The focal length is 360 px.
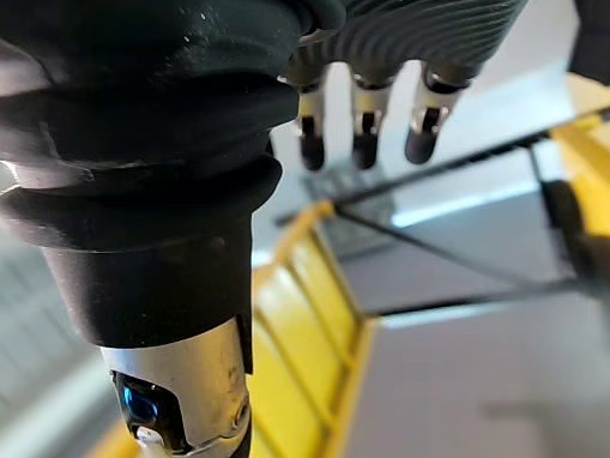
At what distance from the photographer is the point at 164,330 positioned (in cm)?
7.6

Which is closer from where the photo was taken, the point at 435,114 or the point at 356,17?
the point at 356,17

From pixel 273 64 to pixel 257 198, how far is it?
2.5 centimetres

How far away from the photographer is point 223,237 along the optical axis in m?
0.071

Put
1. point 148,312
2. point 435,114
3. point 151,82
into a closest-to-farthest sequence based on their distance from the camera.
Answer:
point 151,82
point 148,312
point 435,114

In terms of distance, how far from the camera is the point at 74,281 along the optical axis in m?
0.071

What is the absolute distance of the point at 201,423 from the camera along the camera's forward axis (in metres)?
0.088

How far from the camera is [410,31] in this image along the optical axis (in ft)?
0.310

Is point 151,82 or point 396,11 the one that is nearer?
point 151,82

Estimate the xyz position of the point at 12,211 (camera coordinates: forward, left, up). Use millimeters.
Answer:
(61, 48, 3)

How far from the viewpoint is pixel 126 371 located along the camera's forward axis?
8.0cm

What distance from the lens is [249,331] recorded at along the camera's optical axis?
9.0 cm

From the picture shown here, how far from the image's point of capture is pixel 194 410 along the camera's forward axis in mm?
86

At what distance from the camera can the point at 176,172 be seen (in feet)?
0.201

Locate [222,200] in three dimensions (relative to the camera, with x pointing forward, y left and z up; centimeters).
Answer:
(6.6, 1.5, 0.5)

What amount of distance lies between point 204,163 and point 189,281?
24mm

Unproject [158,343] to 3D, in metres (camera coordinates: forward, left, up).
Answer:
(0.077, 0.030, -0.024)

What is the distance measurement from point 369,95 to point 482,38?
58mm

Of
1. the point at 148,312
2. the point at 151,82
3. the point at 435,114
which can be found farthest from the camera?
the point at 435,114

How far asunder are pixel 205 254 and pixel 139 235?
1.3 centimetres

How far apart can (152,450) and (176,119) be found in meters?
0.078

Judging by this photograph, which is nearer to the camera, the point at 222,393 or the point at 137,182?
the point at 137,182
